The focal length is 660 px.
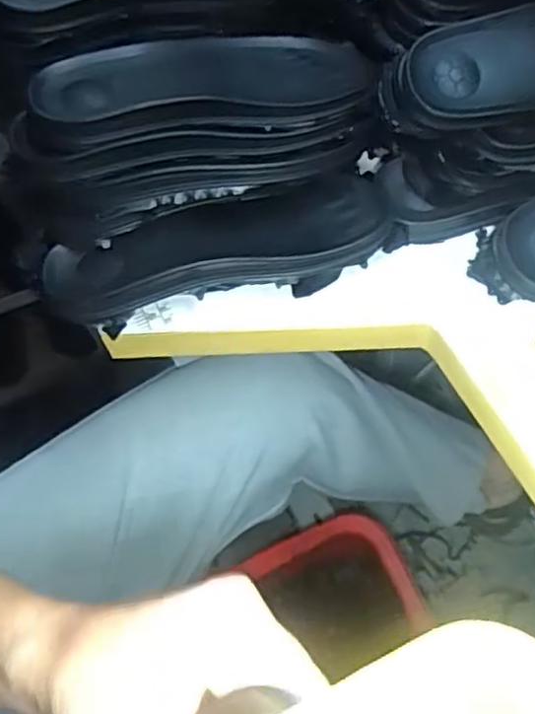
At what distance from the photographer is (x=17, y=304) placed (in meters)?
0.927

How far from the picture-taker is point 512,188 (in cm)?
46.2

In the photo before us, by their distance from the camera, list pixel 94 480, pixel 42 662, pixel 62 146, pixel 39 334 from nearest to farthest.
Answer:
pixel 42 662 → pixel 62 146 → pixel 94 480 → pixel 39 334

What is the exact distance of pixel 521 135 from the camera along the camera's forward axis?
1.449ft

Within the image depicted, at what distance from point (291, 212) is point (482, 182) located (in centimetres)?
14.1

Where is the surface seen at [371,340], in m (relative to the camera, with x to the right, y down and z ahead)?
(0.072, -0.013, 0.457)

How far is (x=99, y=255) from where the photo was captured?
0.441 m

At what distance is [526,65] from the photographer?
42.7cm

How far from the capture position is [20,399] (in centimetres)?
115.4

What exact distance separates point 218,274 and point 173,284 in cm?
2.9

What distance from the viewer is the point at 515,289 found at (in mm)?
443

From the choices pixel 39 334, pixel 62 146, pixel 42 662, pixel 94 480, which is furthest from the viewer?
pixel 39 334

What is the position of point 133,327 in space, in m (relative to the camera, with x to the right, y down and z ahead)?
(-0.090, -0.021, 0.449)

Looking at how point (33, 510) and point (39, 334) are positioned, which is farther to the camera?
point (39, 334)

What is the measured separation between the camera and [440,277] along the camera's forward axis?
1.487 feet

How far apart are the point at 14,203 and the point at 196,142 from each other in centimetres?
42.5

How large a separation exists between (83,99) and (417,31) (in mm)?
240

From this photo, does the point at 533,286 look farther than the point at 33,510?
No

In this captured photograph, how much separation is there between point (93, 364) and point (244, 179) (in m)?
0.788

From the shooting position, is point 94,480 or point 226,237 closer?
point 226,237

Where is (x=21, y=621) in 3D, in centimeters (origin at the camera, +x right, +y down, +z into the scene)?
(-9.5, 10.0, 27.8)

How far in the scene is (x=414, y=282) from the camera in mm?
457
